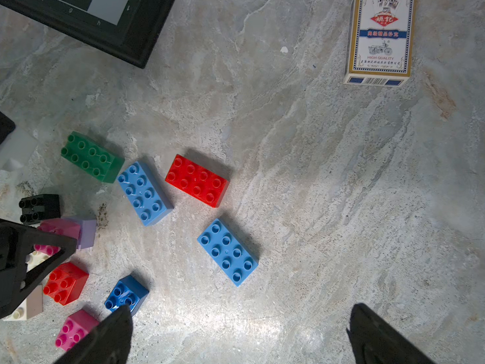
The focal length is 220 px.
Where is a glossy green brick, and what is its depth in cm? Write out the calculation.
Location: (82, 152)
Endpoints: (84, 170), (99, 145)
Size in the image = √((99 - 84)² + (170 - 145)²) = 29 px
Physical size ≈ 3.2 cm
Distance from the camera = focal length · physical size / size in the image = 220 · 3.2 / 29 = 24.3 cm
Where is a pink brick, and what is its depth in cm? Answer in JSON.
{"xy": [77, 325], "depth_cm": 24.2}
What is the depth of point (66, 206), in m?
0.273
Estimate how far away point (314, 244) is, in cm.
23.5
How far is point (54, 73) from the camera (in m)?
0.283
